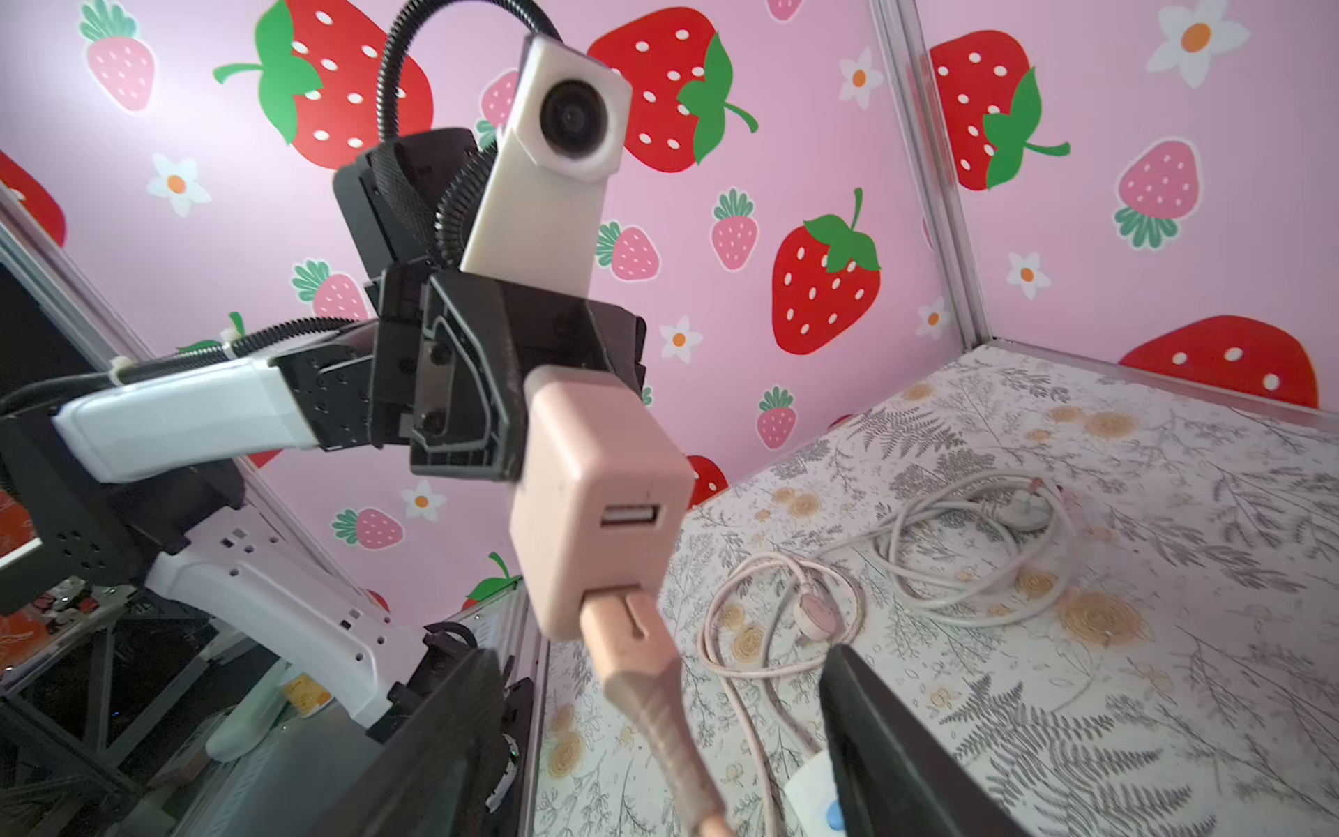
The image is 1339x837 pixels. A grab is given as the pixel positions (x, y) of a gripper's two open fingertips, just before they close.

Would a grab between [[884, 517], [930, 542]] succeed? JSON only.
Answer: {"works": true}

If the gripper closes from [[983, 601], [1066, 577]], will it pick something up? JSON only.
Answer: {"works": false, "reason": "slips"}

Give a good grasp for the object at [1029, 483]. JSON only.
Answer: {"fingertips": [[988, 564], [1057, 613]]}

